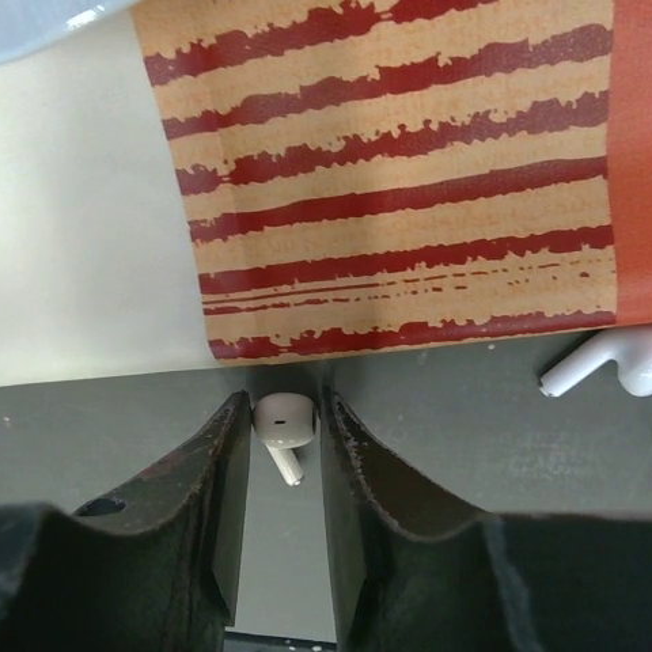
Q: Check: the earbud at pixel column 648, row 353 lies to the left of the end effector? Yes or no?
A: no
